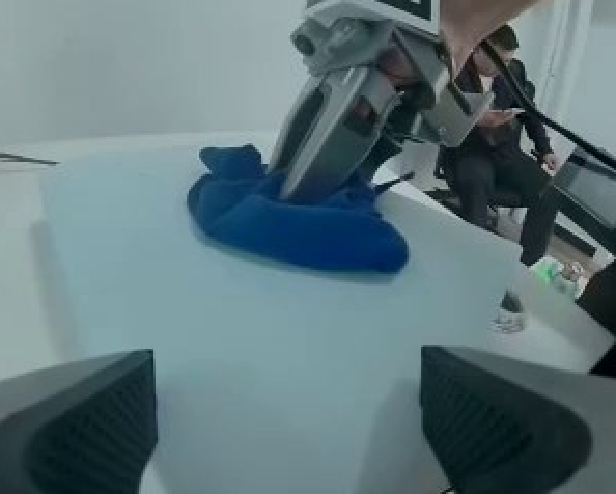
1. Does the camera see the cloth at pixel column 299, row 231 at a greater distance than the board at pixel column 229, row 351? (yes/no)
Yes
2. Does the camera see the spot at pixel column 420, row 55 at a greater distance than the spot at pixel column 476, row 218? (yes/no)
No
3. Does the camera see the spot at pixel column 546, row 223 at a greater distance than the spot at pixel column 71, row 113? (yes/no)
Yes
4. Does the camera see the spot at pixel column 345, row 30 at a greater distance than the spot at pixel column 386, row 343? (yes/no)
Yes
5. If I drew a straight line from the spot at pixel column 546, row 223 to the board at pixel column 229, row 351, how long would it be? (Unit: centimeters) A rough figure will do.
196
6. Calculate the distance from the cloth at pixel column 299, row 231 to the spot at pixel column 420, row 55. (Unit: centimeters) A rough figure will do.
12
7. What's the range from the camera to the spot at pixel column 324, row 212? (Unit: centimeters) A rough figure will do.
16
